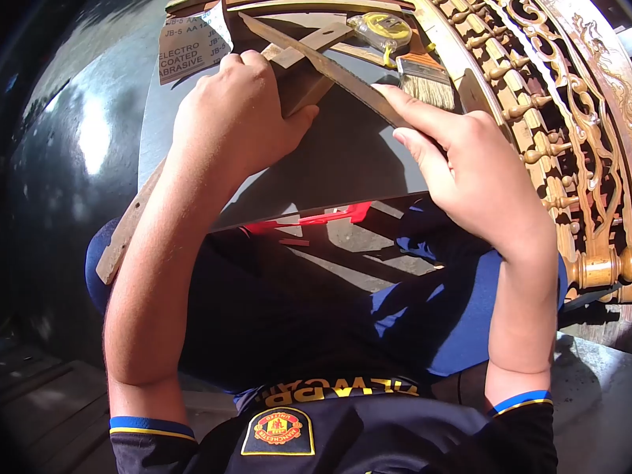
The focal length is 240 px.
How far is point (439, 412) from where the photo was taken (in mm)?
177

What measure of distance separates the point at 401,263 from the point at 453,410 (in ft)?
1.75

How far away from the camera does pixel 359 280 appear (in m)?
0.69

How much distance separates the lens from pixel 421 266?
0.68 meters

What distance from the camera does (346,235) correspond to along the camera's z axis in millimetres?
691

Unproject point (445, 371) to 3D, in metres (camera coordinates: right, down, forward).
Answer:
(0.216, 0.229, 0.322)

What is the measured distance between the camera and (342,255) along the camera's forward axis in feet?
2.27

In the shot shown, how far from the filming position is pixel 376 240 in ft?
2.28

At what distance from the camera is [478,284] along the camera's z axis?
11.40 inches

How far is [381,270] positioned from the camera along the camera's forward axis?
0.69 meters

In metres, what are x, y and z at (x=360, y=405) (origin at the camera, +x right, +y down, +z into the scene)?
(0.042, 0.174, 0.203)

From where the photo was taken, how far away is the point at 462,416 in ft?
0.55

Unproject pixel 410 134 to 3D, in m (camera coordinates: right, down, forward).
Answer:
(0.070, -0.078, 0.161)
